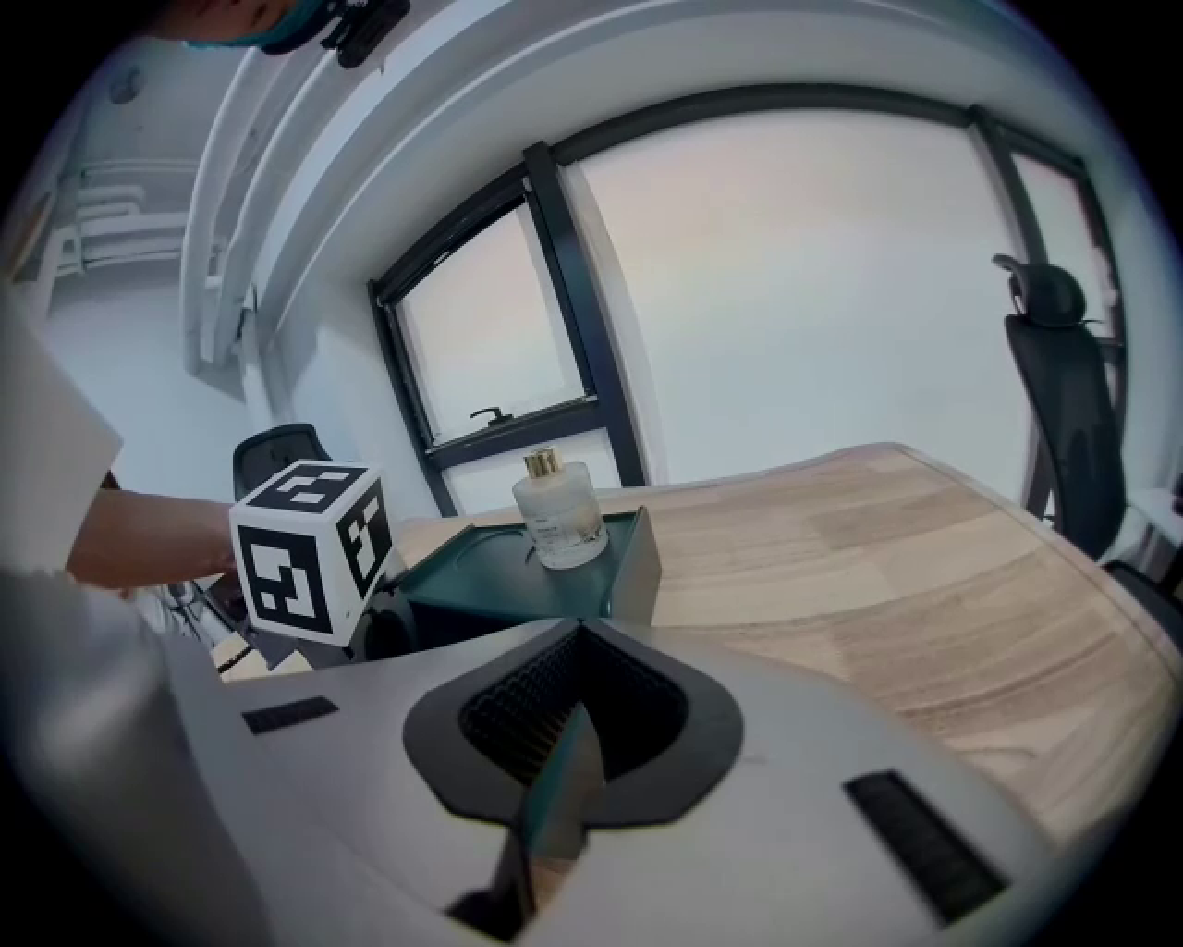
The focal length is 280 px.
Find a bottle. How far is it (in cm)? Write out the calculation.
Location: (557, 498)
Edges: (524, 519), (594, 495)
Apparent size = √((594 − 524)² + (519 − 495)²) = 74 px
Actual size ≈ 5.8 cm
Depth = focal length × actual size ÷ apparent size = 280 × 5.8 ÷ 74 = 21.9 cm
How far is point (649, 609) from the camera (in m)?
0.23
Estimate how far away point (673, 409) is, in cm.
79.2
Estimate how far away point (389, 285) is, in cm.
88.0
